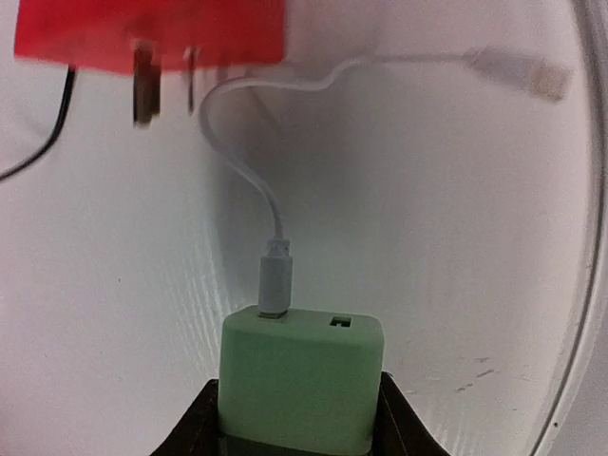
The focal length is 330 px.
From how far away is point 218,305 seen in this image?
12.7 centimetres

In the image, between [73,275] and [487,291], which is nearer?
[487,291]

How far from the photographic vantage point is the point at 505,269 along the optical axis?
10.7 centimetres

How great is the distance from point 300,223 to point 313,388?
5.9cm

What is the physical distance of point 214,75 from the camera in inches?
4.05

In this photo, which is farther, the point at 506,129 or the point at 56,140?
the point at 56,140

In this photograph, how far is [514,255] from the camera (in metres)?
0.10

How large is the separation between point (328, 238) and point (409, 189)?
0.108 ft

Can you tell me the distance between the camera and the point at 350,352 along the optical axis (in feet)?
0.22

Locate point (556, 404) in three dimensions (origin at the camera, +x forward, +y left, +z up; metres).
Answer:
(0.120, -0.141, -0.095)

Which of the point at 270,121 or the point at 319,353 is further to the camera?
the point at 270,121

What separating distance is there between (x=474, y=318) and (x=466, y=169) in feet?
0.19

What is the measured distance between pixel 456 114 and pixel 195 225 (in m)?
0.10

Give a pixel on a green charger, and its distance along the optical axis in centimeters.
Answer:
(302,375), 6.8 centimeters

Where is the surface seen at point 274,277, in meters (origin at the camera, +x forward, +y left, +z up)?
(0.080, 0.006, -0.012)

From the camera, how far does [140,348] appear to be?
0.14 m

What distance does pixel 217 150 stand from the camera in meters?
0.11

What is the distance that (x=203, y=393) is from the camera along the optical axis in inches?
3.15
